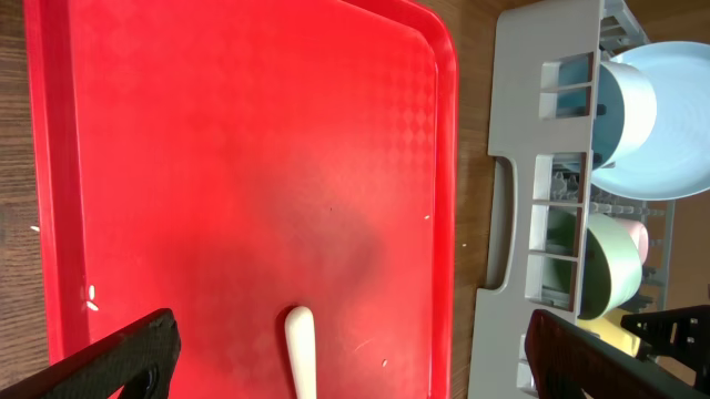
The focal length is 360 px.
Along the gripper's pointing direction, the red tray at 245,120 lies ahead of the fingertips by 14.8 cm.
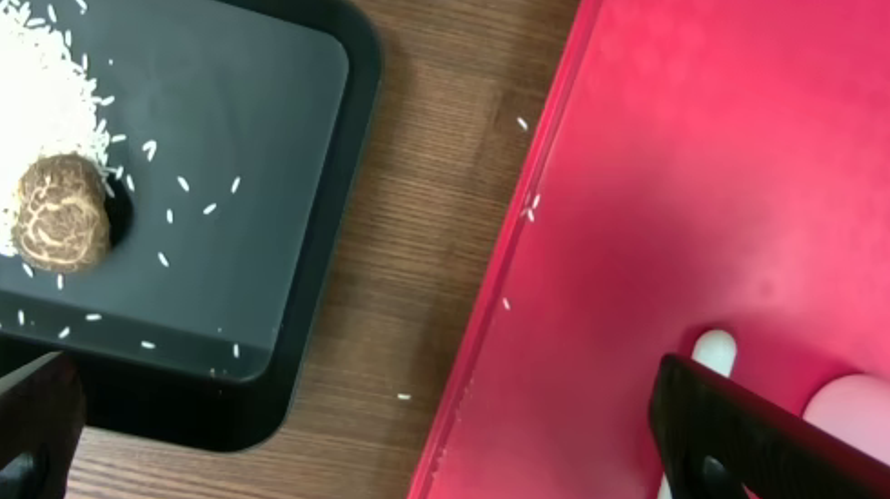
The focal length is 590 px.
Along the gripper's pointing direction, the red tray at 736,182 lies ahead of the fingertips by 18.6 cm.
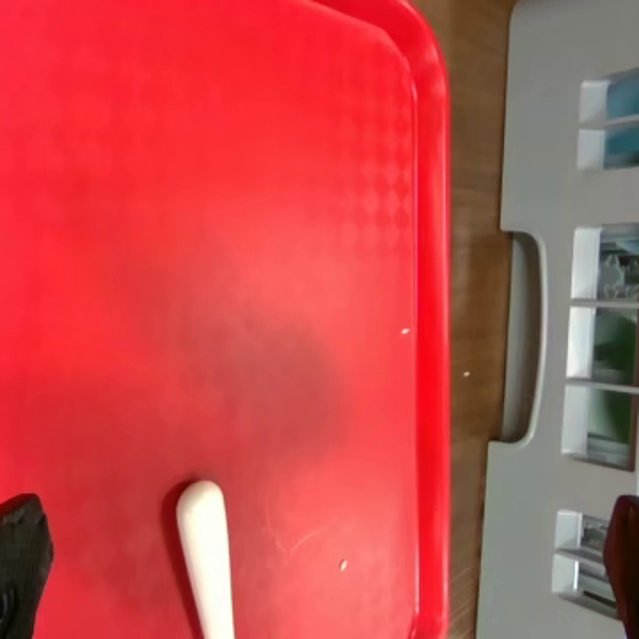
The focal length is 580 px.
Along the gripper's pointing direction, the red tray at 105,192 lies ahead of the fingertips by 14.3 cm.
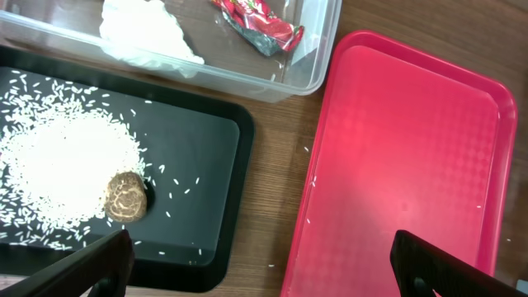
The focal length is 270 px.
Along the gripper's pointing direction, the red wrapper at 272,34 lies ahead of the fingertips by 23.7 cm.
